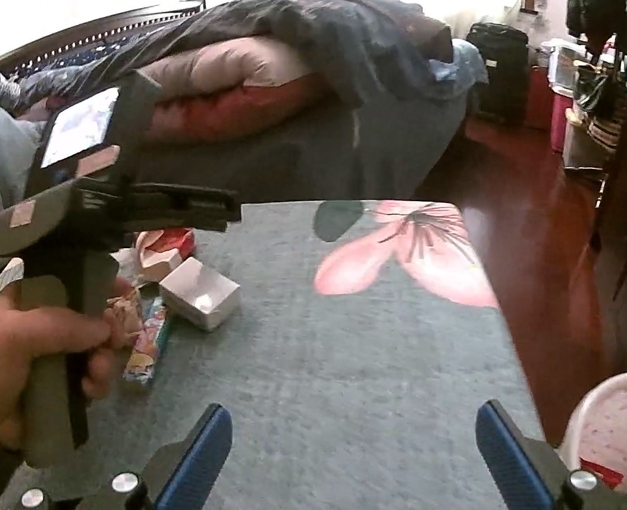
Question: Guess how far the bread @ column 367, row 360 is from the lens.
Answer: I don't see the bread anywhere in the frame.

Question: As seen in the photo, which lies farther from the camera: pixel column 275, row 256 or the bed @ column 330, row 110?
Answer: The bed @ column 330, row 110

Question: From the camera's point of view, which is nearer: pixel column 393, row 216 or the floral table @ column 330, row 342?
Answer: The floral table @ column 330, row 342

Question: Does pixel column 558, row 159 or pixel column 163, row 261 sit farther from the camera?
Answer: Pixel column 558, row 159

